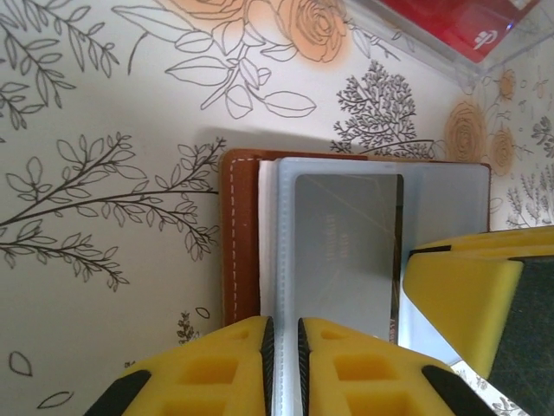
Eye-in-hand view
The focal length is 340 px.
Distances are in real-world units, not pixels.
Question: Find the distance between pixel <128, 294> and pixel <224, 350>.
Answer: approximately 3.3cm

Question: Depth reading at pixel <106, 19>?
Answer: approximately 7.9cm

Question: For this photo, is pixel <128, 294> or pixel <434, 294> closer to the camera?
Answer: pixel <128, 294>

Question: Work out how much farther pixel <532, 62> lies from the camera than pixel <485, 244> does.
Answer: approximately 8.7cm

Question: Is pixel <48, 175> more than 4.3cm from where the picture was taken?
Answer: yes

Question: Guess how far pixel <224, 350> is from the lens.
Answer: approximately 7.1cm

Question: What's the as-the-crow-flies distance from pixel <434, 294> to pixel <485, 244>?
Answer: approximately 2.9cm

